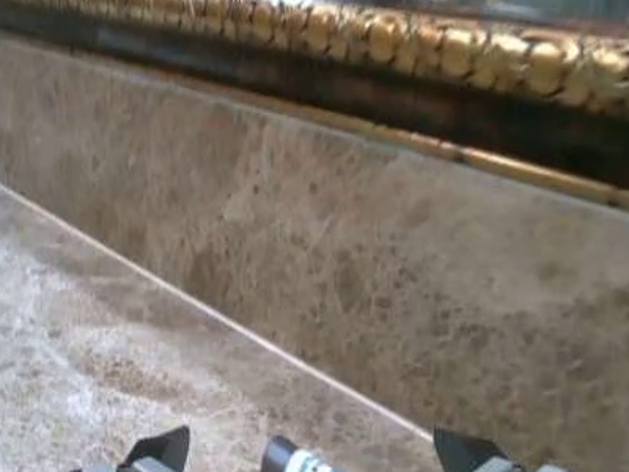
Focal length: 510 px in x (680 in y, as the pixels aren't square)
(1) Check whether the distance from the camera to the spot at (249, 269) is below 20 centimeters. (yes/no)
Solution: no
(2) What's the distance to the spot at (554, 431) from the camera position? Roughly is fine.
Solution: approx. 25 centimeters
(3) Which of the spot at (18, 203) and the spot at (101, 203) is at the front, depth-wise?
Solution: the spot at (101, 203)
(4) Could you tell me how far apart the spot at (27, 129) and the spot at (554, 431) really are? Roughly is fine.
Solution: approx. 51 centimeters
